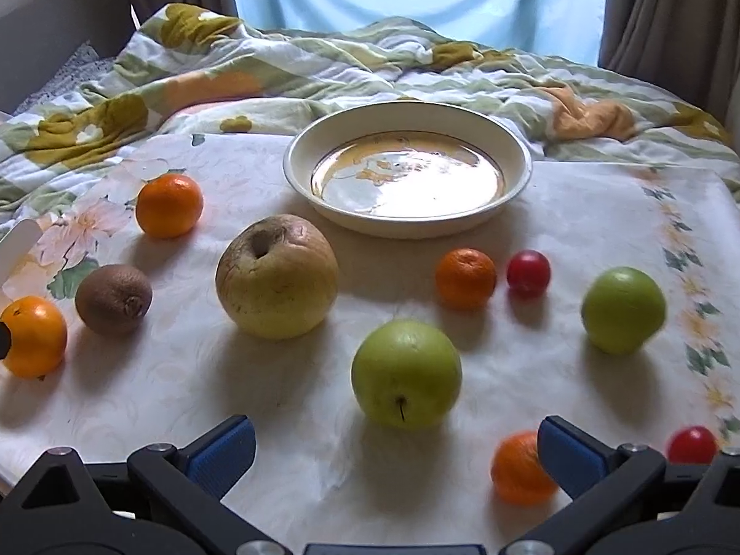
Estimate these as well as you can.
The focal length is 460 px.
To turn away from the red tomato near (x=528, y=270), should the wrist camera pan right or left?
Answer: left
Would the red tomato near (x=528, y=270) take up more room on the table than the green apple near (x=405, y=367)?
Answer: no
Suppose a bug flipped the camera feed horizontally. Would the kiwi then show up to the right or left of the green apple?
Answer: right
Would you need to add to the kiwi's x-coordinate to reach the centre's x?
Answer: yes
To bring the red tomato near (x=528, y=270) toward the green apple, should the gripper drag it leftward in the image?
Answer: yes
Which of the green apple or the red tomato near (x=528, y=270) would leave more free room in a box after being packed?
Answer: the red tomato
